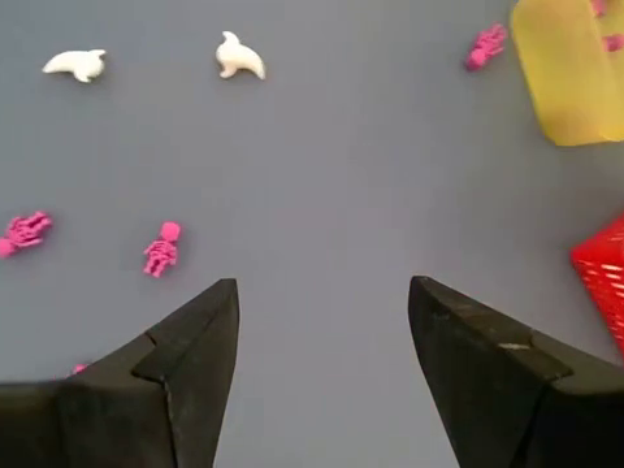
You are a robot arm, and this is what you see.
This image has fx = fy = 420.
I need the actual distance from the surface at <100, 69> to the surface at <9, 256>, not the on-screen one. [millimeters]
That's roughly 124 mm.
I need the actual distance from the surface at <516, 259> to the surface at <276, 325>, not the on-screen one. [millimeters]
That's roughly 176 mm.
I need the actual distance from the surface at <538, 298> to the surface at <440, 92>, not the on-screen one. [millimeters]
That's roughly 161 mm.
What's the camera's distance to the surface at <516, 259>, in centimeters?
It's roughly 30.8 cm from the lens.
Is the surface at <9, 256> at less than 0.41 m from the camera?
Yes
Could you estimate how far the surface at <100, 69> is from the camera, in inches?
9.7 in from the camera.
